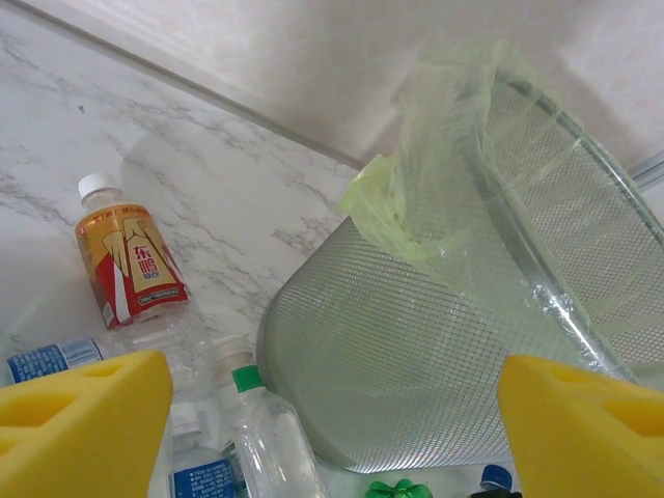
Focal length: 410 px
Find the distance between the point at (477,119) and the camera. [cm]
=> 18.2 centimetres
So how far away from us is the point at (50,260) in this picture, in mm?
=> 321 millimetres
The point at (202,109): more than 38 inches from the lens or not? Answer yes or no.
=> no
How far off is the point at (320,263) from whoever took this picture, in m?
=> 0.323 metres
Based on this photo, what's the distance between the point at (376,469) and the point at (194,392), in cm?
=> 17.4 centimetres
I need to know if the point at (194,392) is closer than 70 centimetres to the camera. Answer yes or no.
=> yes
